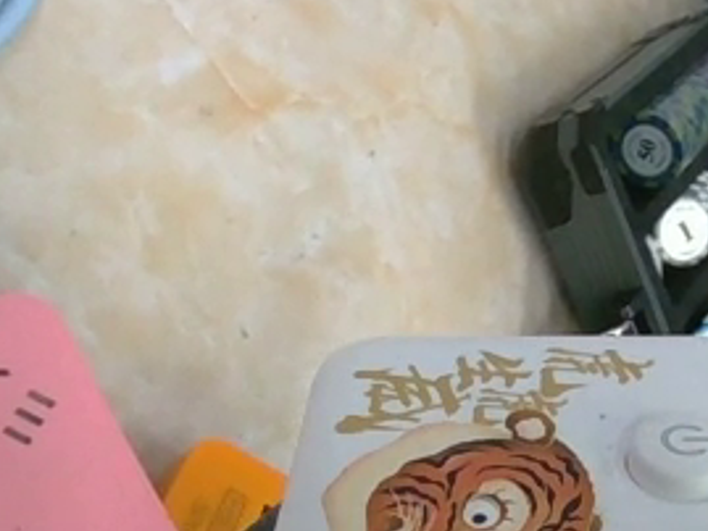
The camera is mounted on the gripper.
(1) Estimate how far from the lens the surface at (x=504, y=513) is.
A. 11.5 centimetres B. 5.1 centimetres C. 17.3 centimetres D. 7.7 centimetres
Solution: A
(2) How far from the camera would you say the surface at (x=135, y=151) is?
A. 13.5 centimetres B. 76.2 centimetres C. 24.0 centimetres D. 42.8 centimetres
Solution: D
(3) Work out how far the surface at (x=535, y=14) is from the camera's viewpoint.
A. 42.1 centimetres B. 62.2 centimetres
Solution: B
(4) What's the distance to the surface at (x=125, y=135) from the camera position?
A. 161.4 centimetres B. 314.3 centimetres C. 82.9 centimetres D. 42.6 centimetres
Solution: D
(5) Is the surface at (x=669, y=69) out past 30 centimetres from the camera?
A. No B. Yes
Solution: B
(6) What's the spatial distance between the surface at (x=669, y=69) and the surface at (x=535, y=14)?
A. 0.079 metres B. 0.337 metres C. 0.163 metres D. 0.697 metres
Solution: A
